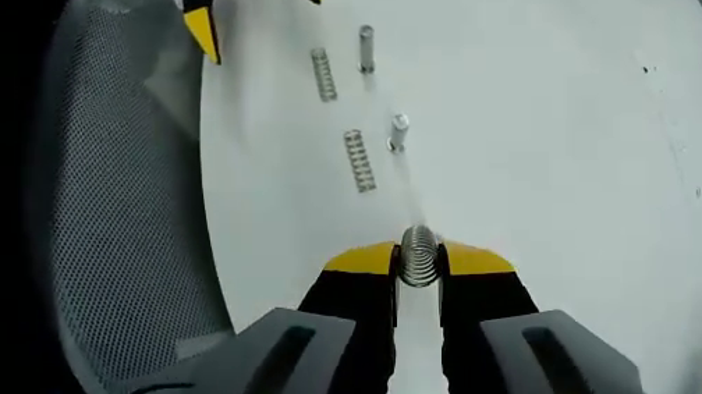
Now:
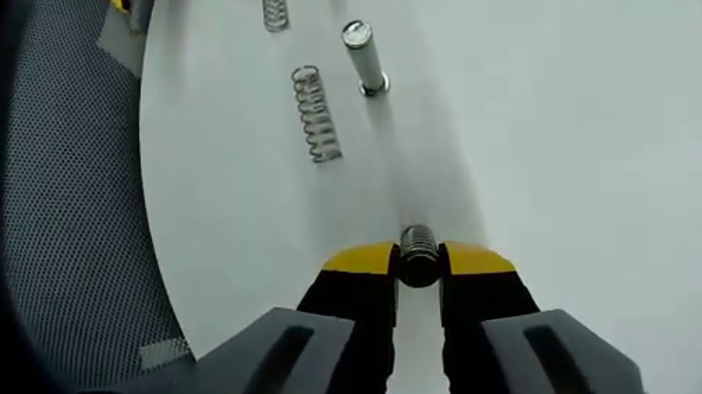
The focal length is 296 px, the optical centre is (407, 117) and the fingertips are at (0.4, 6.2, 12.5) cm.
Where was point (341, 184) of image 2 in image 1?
[374, 210]
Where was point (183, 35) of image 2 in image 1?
[241, 88]
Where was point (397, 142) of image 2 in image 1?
[411, 181]
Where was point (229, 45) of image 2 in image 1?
[288, 104]
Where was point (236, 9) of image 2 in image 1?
[290, 75]
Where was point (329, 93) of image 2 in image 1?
[367, 147]
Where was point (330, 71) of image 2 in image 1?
[368, 132]
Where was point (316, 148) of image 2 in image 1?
[361, 182]
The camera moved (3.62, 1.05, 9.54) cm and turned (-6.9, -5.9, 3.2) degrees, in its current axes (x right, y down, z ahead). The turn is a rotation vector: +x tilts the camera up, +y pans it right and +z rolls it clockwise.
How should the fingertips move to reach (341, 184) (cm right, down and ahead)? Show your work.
Match in image 1: (374, 210)
Lens distortion: small
Corrected for the turn = (374, 210) rotated by (6.9, 5.9, -3.2) degrees = (409, 172)
Shift in x = 409 - 341 = 68 px
Pixels from centre = 409 - 407 = 2 px
Depth = (focal length · move right - pixels from centre · move ahead) / shift = (296 · 3.62 - 2 · 9.54) / 68 = (1071.52 - 19.08) / 68 = 1052.44 / 68 = 15.5 cm
Right of the camera = (x - centre x) · depth / focal length = (341 - 407) · 15.5 / 296 = -3.5 cm
Down from the camera = (y - centre y) · depth / focal length = (184 - 117) · 15.5 / 296 = 3.5 cm
From the fingertips = (right, down, depth) - fingertips = (-3.5, 3.5, 15.5) - (0.4, 6.2, 12.5) = (-3.9, -2.7, 3.0) cm
Between the fingers? no
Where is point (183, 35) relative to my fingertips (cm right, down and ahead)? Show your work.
Match in image 1: (241, 88)
Lens distortion: too large to triangulate
Depth by eye ≈ 17.7 cm
Right of the camera ≈ -17.7 cm
Down from the camera ≈ -6.5 cm
From the fingertips = (right, down, depth) - fingertips = (-17.7, -6.5, 17.7) - (0.4, 6.2, 12.5) = (-18.1, -12.7, 5.2) cm
Between the fingers? no
